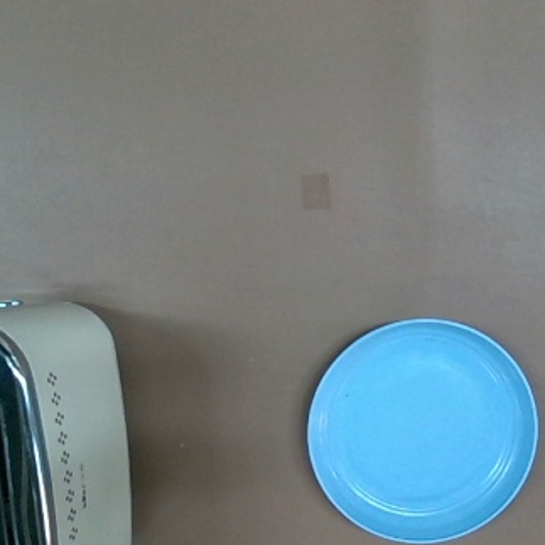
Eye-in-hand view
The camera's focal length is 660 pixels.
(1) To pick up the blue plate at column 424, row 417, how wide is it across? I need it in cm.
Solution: 19.9 cm
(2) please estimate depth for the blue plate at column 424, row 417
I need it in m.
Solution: Depth: 0.576 m.
